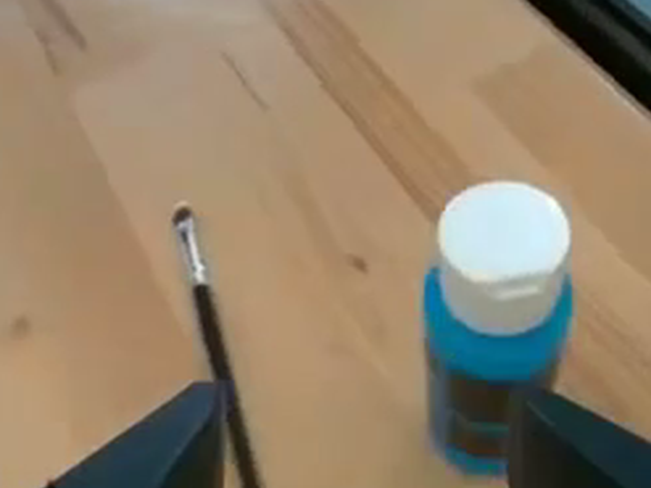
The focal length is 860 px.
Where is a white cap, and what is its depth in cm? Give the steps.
Location: (502, 233)
Edges: (504, 183), (504, 333)
Span in the image = 333 − 183 = 150 px
Actual span ≈ 3.2 cm
Distance = focal length × actual span ÷ span in the image = 860 × 3.2 ÷ 150 = 18.3 cm
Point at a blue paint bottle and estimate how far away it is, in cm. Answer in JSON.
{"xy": [496, 286], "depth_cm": 17.1}
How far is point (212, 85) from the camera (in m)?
0.354
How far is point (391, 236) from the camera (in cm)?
30.0
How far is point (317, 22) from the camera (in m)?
0.366
